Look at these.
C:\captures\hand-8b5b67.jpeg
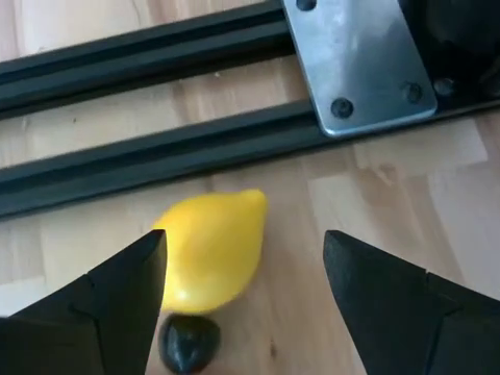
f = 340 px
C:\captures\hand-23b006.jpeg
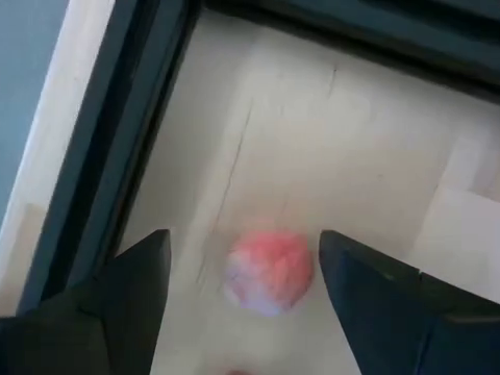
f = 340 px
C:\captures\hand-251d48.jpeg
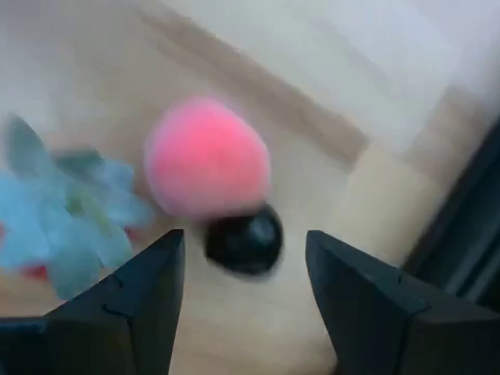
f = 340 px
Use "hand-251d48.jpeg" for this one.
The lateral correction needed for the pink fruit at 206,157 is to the left.
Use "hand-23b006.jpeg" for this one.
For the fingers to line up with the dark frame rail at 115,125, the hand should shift 43mm left.
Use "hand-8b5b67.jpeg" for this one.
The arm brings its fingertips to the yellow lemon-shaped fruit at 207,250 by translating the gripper 17mm left, 13mm down and 19mm forward.
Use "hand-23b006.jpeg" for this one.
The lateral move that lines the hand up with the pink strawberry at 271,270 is 5mm right.
